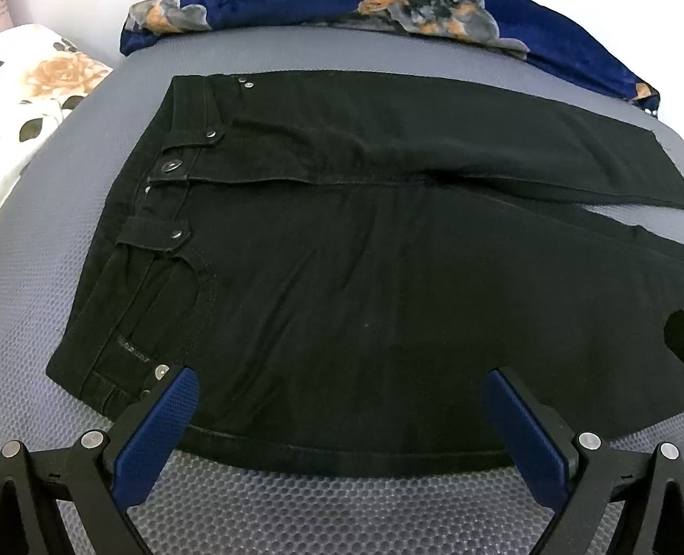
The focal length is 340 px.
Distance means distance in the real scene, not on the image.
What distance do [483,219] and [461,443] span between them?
6.52 inches

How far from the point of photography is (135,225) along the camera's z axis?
0.753ft

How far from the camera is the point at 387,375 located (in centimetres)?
18.9

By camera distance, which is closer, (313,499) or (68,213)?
(313,499)

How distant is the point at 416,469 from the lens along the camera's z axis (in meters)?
0.163

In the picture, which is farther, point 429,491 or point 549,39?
point 549,39

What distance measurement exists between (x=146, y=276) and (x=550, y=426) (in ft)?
0.796

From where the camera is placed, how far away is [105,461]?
0.057 metres

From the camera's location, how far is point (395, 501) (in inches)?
6.08

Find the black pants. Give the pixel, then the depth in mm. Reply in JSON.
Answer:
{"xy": [366, 292], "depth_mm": 214}

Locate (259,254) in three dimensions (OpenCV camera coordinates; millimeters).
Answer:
(-56, -15, 224)

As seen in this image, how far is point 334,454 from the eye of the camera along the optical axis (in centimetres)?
16.7

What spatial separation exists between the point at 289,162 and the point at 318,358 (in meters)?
0.163

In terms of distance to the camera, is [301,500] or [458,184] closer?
[301,500]

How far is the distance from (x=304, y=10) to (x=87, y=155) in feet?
1.225

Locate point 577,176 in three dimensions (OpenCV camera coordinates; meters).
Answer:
(0.253, -0.105, 0.285)

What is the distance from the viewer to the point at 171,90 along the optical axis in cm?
31.8

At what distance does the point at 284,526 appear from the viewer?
0.145 m
